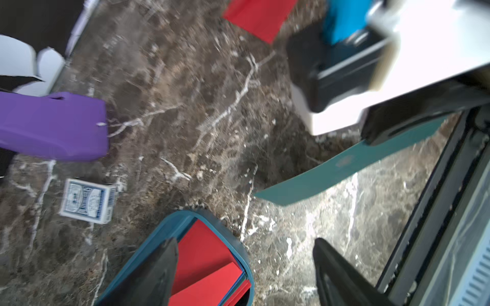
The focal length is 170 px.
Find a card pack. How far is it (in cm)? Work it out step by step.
Pixel: (87, 201)
Edges: (62, 196), (114, 205)
Size in the image = √((114 - 62)² + (205 - 196)²) = 53 px
Real size ≈ 9.7 cm
Distance = focal length × real size / size in the image = 170 × 9.7 / 53 = 31.1 cm
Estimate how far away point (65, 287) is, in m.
0.330
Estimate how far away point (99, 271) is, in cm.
32.5
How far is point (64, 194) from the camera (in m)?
0.346
